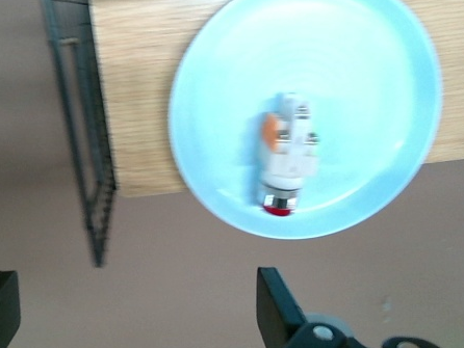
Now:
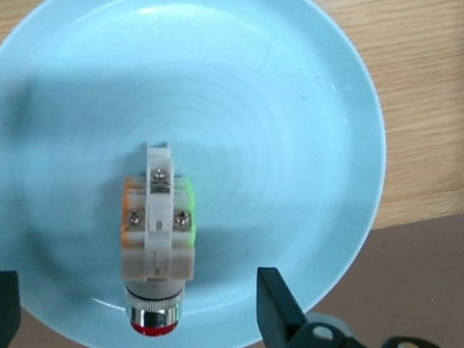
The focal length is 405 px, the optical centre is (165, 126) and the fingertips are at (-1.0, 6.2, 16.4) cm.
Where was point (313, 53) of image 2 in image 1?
[397, 38]
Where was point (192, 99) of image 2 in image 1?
[314, 64]
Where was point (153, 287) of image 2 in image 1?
[286, 181]
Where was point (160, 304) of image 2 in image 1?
[288, 194]
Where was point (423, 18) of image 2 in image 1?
out of view
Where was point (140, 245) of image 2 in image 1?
[284, 152]
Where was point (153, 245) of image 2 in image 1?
[294, 152]
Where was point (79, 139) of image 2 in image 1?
[238, 87]
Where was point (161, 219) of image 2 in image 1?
[301, 135]
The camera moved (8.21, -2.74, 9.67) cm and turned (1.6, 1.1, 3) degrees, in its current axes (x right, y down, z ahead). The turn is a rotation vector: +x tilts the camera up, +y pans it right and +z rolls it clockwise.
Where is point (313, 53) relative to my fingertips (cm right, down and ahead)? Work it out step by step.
Same point in image 1: (397, 38)
Lens distortion: small
Without the rotation = (397, 38) rotated by (-1.6, -1.1, -3) degrees = (381, 39)
Parallax in x = 381 - 313 = 68 px
Pixels from centre = 381 - 165 = 216 px
Depth = (focal length × move right - pixels from centre × move ahead) / parallax = (405 × 8.21 - 216 × 9.67) / 68 = (3325.05 - 2088.72) / 68 = 1236.33 / 68 = 18.2 cm
Right of the camera = (x - centre x) × depth / focal length = (313 - 165) × 18.2 / 405 = 6.7 cm
Down from the camera = (y - centre y) × depth / focal length = (53 - 126) × 18.2 / 405 = -3.3 cm
From the fingertips = (right, down, depth) - fingertips = (6.7, -3.3, 18.2) - (-1.0, 6.2, 16.4) = (7.7, -9.5, 1.8) cm
Would the fingertips close on that exact spot? no
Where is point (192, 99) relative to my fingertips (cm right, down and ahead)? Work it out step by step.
Same point in image 1: (314, 64)
Lens distortion: small
Without the rotation = (314, 64) rotated by (-1.6, -1.1, -3) degrees = (302, 68)
Parallax in x = 302 - 192 = 110 px
Pixels from centre = 302 - 165 = 137 px
Depth = (focal length × move right - pixels from centre × move ahead) / parallax = (405 × 8.21 - 137 × 9.67) / 110 = (3325.05 - 1324.79) / 110 = 2000.26 / 110 = 18.2 cm
Right of the camera = (x - centre x) × depth / focal length = (192 - 165) × 18.2 / 405 = 1.2 cm
Down from the camera = (y - centre y) × depth / focal length = (99 - 126) × 18.2 / 405 = -1.2 cm
From the fingertips = (right, down, depth) - fingertips = (1.2, -1.2, 18.2) - (-1.0, 6.2, 16.4) = (2.2, -7.4, 1.8) cm
Would the fingertips close on that exact spot? no
